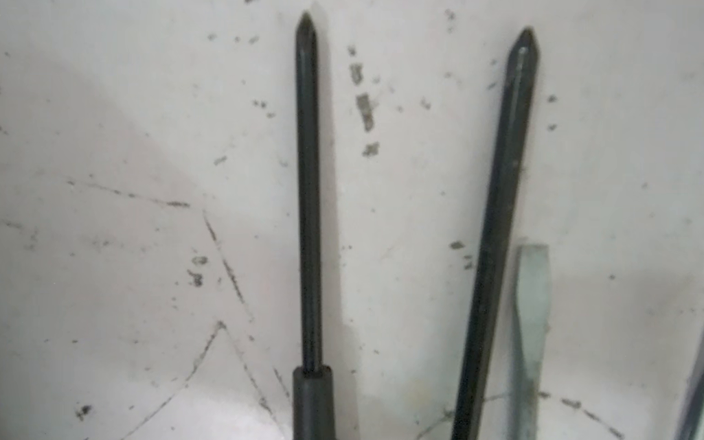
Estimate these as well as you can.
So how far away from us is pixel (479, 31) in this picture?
I'd estimate 0.093m.

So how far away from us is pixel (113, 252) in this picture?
I'd estimate 0.103m.

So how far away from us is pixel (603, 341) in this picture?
I'd estimate 0.098m.

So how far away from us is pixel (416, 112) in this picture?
I'd estimate 0.095m.

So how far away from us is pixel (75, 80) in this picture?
I'd estimate 0.099m.

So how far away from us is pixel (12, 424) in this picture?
I'd estimate 0.110m.

